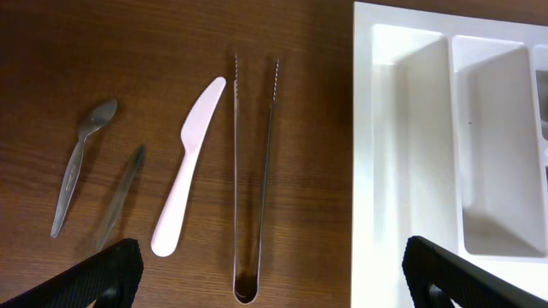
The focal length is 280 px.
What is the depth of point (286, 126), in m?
0.275
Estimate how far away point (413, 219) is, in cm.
26.9
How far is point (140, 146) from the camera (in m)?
0.256
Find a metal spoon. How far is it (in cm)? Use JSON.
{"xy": [98, 119], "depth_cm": 25.5}
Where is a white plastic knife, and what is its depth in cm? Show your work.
Location: (197, 123)
Edges: (158, 255), (210, 83)
Apparent span = sqrt((210 - 158)**2 + (255 - 83)**2) = 180 px
Actual span ~ 16.4 cm
Depth = focal length * actual span / apparent span = 280 * 16.4 / 180 = 25.5 cm
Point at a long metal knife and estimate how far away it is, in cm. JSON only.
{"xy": [113, 214], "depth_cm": 24.3}
